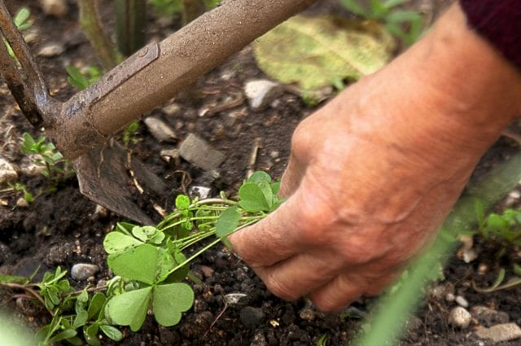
Measure the dead leaf located at x=323, y=50 for me, longest side. Use millimetres. No need to be exact.
Answer: 94 mm
Can you tell how far the weed located at x=47, y=159 is from the camera? Use millimetres. No need to be exact.
Answer: 540 mm
the clover leaf located at x=171, y=302, width
Use millimetres. No need to be exact.
Answer: 22 mm
The rock located at x=200, y=153 and the clover leaf located at x=171, y=302: which is further from the camera?
Answer: the rock
Sanity check: how long is the rock located at x=200, y=153 really? Use millimetres. No need to be exact.
Answer: 27 mm
From the camera's point of view, is the dead leaf located at x=323, y=50 or the plant stem located at x=194, y=256 farther away?
Answer: the dead leaf
